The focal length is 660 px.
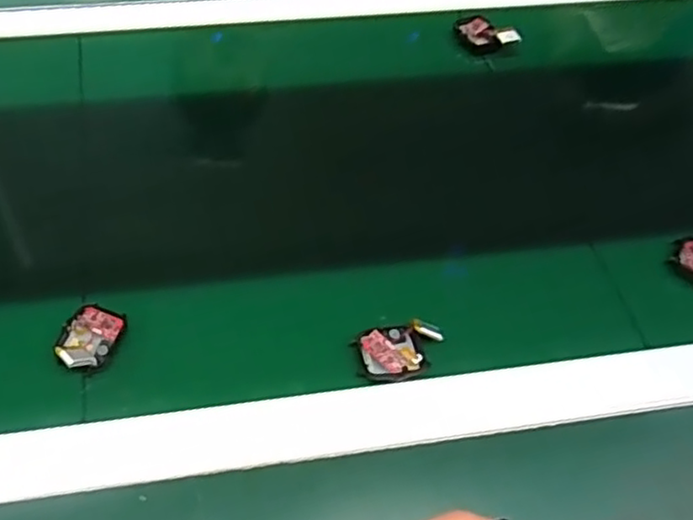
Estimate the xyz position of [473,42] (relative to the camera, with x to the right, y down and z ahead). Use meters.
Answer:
(0.119, -0.211, 0.669)

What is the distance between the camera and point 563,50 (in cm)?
128.4

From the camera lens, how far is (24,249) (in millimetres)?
849

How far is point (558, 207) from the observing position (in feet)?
6.154

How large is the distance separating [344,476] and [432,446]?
0.060 meters

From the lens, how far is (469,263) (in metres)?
0.605

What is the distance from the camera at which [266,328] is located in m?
0.499

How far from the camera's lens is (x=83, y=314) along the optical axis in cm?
42.9

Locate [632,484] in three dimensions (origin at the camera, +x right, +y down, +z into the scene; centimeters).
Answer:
(16.7, 13.4, 42.3)

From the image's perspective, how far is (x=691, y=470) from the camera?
17.14 inches

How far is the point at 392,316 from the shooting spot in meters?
0.574

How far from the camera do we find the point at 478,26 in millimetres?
681

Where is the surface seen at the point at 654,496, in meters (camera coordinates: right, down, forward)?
(0.179, 0.141, 0.423)

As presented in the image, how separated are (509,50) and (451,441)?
0.413 m
